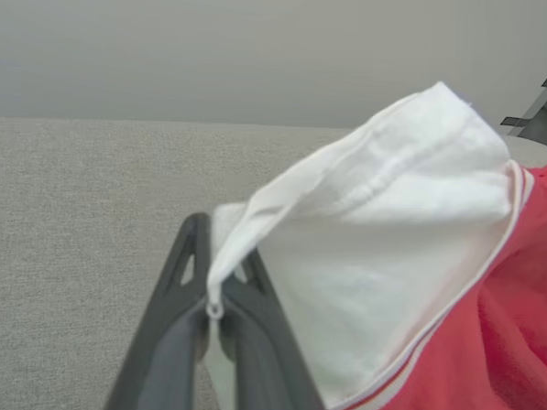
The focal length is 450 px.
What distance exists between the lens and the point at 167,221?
386 mm

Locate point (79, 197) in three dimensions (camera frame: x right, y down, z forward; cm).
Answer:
(-17.2, -0.7, 37.6)

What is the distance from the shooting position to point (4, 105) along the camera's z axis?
65.5cm

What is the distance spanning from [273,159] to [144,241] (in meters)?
0.196

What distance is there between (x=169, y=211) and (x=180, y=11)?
1.215 ft

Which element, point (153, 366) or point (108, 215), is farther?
point (108, 215)

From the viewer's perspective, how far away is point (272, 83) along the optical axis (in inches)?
29.88

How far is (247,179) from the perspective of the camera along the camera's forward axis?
1.516 ft

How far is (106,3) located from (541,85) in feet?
2.620

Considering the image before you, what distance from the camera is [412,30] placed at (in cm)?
75.3

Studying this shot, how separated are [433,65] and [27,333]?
76.3 centimetres

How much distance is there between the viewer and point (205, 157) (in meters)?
0.472

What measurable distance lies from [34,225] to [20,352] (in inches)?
4.34

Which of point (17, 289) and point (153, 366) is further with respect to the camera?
point (17, 289)

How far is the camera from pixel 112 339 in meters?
0.299

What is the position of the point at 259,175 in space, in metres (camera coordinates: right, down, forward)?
(-0.016, -0.032, 0.473)

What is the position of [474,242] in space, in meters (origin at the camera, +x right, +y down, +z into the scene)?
(0.057, 0.011, 0.141)

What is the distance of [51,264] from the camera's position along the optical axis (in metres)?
0.321

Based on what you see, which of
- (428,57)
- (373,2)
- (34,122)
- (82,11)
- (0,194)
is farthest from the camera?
(428,57)

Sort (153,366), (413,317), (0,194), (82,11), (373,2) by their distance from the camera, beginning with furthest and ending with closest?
(373,2), (82,11), (0,194), (413,317), (153,366)

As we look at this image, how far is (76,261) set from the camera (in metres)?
0.330

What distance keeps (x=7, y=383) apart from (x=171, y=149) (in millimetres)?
277

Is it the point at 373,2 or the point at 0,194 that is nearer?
the point at 0,194
